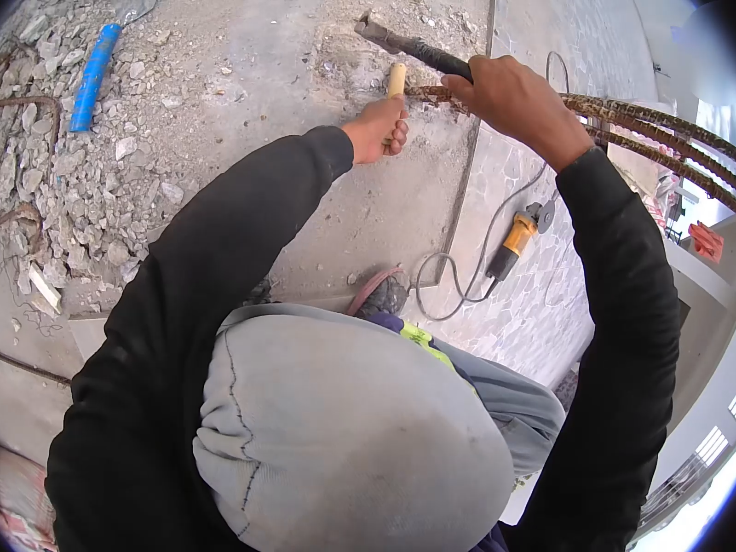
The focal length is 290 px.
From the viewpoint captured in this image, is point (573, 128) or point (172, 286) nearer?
point (172, 286)

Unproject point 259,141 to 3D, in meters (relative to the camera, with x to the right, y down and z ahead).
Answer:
(-0.160, -0.202, 0.369)

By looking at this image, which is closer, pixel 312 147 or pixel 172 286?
pixel 172 286

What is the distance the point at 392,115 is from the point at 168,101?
0.317 metres

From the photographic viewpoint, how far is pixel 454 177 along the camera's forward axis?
0.585m

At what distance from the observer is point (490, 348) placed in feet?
3.516

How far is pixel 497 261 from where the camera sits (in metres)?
0.772

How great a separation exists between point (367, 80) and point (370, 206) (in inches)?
9.37

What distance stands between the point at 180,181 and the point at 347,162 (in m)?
0.244

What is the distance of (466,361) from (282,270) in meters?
0.343

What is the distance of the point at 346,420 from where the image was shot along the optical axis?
79 mm

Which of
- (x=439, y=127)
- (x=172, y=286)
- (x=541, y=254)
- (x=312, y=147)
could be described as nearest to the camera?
(x=172, y=286)

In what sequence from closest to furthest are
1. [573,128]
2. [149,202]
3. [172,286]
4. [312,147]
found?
[172,286] < [573,128] < [312,147] < [149,202]

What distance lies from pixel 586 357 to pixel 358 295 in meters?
0.423

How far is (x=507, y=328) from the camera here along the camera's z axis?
107.9 cm

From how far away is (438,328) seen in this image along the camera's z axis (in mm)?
780

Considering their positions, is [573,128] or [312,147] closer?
[573,128]

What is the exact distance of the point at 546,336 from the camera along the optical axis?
1631 millimetres

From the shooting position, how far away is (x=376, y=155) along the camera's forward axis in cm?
37.9

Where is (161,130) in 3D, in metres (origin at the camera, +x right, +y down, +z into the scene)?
(-0.282, -0.203, 0.276)

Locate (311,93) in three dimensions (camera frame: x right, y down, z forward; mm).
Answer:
(-84, -285, 372)

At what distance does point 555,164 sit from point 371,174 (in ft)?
1.176

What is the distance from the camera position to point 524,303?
1.075 meters
